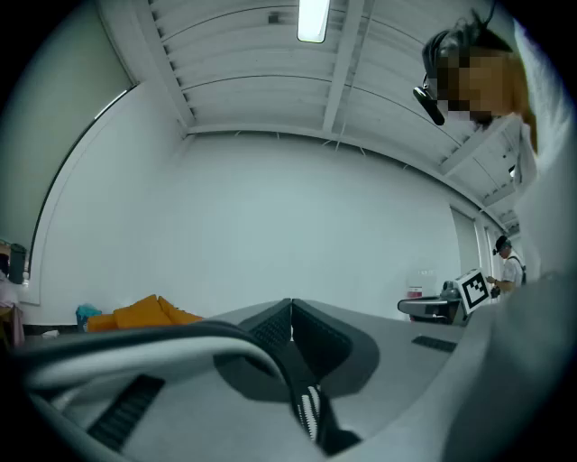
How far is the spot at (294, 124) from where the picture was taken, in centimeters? 144.9 centimeters
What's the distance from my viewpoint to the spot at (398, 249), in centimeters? 108.0 centimeters
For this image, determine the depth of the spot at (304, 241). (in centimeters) 110.1 centimeters
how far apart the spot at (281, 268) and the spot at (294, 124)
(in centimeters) 167.9 centimeters
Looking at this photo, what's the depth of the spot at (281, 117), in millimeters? 1398 millimeters
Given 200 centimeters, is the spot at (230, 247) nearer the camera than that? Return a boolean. true
